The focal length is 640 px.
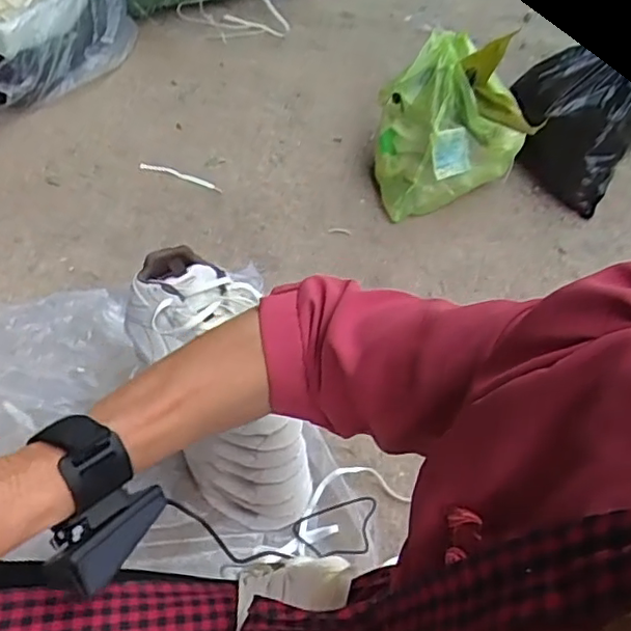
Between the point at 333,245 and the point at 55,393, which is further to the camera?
the point at 333,245

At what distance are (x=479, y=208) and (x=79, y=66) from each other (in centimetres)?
82.2

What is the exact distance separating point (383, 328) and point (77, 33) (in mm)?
1109

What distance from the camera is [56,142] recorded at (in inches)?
46.70

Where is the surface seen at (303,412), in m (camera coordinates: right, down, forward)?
(-0.008, 0.066, 0.431)

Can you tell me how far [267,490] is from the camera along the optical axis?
79.3 centimetres

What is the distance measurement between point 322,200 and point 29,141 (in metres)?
0.552

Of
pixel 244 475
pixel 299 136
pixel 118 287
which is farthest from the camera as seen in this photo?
pixel 299 136

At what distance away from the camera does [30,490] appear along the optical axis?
30.4 cm

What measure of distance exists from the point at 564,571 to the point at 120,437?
228 millimetres

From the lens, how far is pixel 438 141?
1.111m

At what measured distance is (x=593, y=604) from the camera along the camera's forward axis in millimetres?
212

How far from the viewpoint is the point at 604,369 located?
0.256 metres

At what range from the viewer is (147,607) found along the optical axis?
383 mm

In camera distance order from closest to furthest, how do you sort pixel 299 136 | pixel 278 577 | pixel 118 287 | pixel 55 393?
pixel 278 577 → pixel 55 393 → pixel 118 287 → pixel 299 136

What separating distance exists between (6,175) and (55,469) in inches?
38.75

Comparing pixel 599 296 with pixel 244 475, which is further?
pixel 244 475

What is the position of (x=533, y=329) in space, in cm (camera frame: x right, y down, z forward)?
(9.5, 0.6, 27.5)

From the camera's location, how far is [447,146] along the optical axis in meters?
1.111

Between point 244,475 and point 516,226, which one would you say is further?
point 516,226

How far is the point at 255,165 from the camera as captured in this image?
1212 mm

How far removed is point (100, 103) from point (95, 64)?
0.252ft

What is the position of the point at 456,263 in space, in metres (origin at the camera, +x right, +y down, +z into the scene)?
(0.247, -0.092, 1.117)
